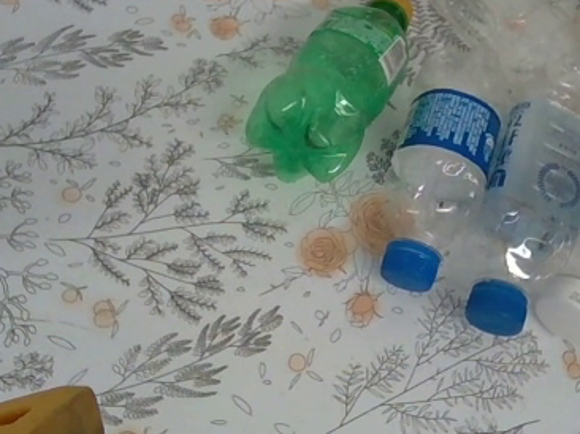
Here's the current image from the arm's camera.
If the camera image is displayed rotated a half-turn, which side, left or right, would the blue-capped bottle at (444,154) be on relative to the green plastic bottle at (309,118)? -> left
To set a block down between the blue-capped bottle at (444,154) and the green plastic bottle at (309,118) in the image, which side of the green plastic bottle at (309,118) should it go on, right or left? -> right
